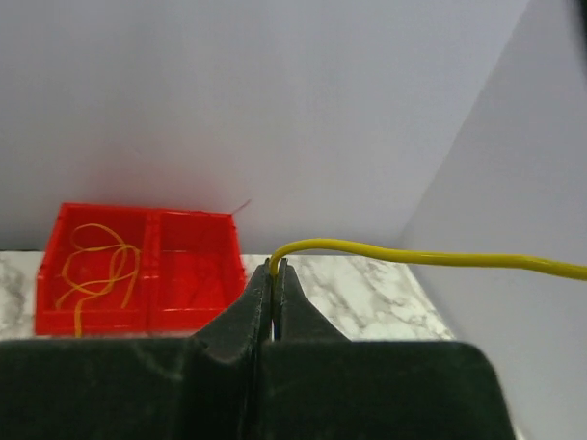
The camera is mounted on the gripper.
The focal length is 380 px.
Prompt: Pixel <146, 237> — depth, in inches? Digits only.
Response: 20

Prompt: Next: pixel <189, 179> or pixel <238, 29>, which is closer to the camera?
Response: pixel <238, 29>

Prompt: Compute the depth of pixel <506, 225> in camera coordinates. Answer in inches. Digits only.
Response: 23

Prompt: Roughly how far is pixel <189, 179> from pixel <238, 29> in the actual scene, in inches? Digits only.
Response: 9

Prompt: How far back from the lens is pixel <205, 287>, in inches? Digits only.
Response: 22

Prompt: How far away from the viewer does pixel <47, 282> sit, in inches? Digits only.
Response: 17

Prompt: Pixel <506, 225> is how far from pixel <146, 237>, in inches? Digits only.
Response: 21

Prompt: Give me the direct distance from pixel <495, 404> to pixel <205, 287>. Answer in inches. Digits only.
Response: 22

